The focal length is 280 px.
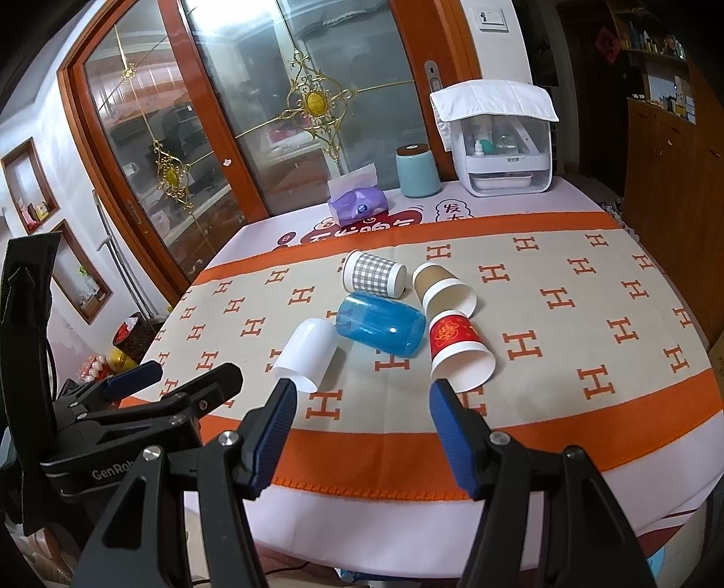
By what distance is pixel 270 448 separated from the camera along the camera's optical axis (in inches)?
3.21

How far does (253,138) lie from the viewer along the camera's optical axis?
73.0 cm

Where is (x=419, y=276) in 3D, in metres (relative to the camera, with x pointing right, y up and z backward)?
(0.080, 0.049, -0.382)

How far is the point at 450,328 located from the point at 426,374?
2.78 inches

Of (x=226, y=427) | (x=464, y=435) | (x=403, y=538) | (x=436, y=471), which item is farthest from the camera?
(x=226, y=427)

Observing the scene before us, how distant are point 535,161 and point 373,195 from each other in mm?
424

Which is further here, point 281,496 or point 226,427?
point 226,427

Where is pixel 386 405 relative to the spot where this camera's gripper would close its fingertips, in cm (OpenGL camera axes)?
(2.7, -7.4, -18.3)

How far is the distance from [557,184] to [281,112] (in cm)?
85.1

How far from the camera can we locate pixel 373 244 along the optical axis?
577mm

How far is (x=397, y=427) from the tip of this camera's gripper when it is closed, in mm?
188

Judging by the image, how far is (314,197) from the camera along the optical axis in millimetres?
886

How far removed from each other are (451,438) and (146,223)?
1515 millimetres

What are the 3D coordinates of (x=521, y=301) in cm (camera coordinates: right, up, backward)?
(23.3, 1.4, -36.0)

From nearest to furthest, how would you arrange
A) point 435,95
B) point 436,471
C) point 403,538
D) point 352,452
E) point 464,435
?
point 464,435
point 403,538
point 436,471
point 352,452
point 435,95

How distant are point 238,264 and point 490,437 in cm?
75.7

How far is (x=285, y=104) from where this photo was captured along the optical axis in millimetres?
648

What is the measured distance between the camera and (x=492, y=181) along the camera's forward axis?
1.897 ft

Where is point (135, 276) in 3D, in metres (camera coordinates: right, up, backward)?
(-1.290, 0.200, -1.173)

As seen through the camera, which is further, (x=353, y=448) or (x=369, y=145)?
(x=369, y=145)

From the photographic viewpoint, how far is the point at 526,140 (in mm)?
483

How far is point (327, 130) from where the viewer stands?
71.1 cm

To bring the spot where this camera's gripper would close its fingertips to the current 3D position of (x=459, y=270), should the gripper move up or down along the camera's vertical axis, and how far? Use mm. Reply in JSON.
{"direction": "up", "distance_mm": 106}

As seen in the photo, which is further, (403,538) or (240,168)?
(240,168)

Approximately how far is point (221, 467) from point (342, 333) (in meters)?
0.307

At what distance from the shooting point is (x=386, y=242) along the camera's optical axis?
56.5 centimetres

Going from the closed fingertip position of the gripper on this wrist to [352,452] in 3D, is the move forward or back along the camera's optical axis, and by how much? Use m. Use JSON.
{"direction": "forward", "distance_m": 0.151}
